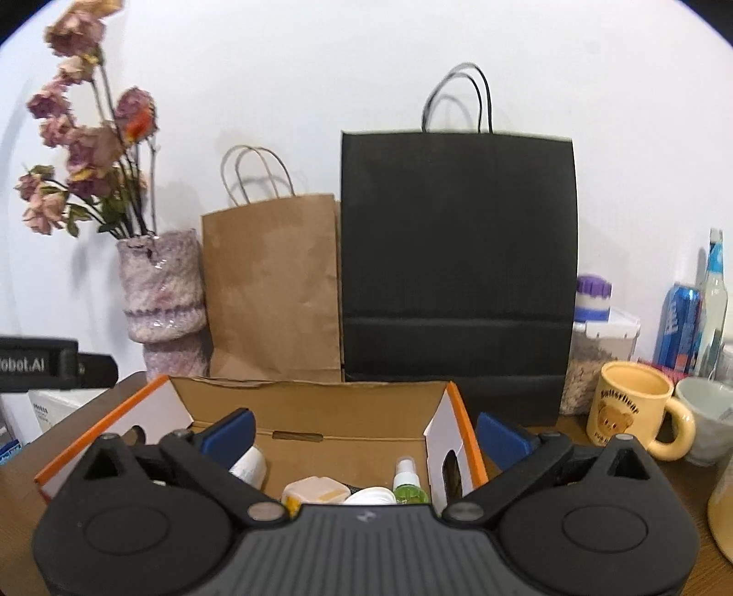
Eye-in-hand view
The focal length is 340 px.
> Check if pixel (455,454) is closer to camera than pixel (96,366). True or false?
False.
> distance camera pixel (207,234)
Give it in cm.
43.7 cm.
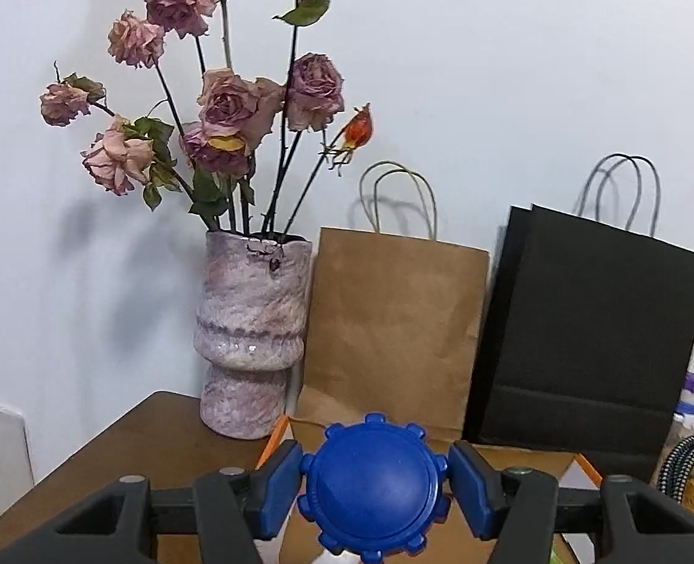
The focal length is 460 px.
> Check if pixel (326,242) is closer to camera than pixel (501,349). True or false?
False.
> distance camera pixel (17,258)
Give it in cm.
66.9 cm.
